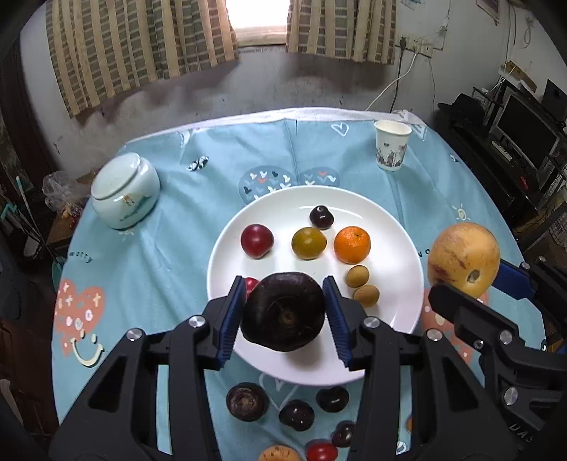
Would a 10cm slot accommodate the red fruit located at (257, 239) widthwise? yes
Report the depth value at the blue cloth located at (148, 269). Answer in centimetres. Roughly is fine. 26cm
